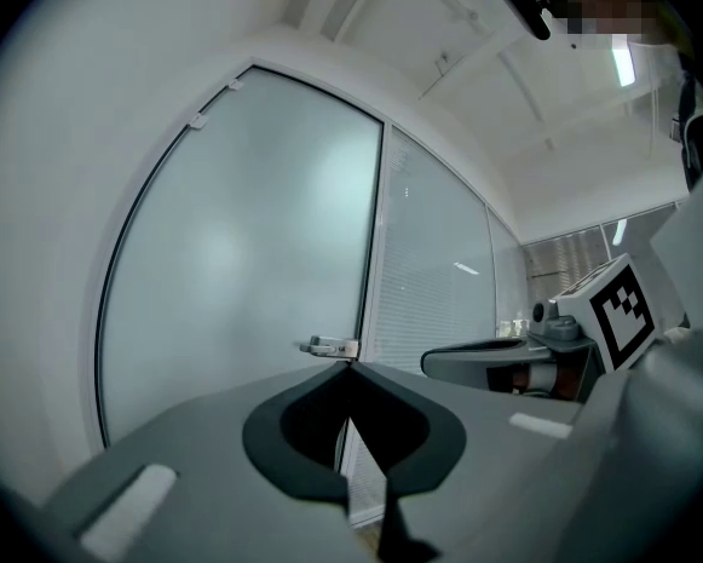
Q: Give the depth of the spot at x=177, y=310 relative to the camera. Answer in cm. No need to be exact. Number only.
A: 40
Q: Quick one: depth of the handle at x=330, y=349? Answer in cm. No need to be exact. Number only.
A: 60
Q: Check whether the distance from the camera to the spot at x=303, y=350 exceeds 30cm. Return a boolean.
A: true
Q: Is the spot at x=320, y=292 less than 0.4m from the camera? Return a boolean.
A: false
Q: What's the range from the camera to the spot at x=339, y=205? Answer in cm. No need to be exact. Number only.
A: 70
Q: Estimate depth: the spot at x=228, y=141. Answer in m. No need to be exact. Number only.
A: 0.50
